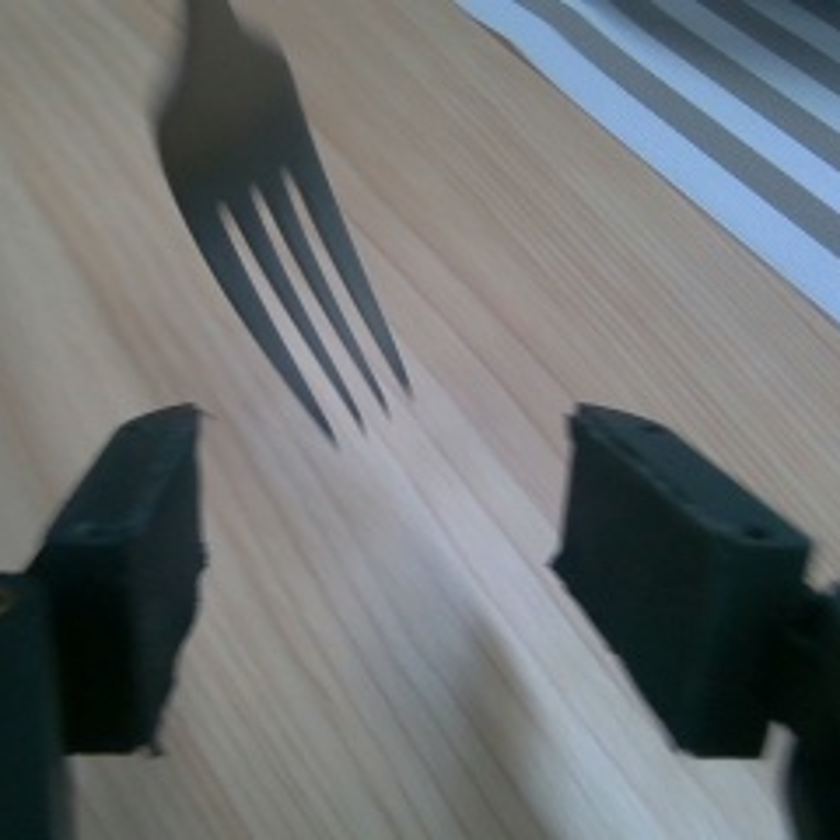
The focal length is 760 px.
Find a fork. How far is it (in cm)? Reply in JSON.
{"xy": [239, 152], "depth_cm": 21.4}
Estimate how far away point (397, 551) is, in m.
0.151
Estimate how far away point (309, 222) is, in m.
0.198
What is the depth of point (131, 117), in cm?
22.7
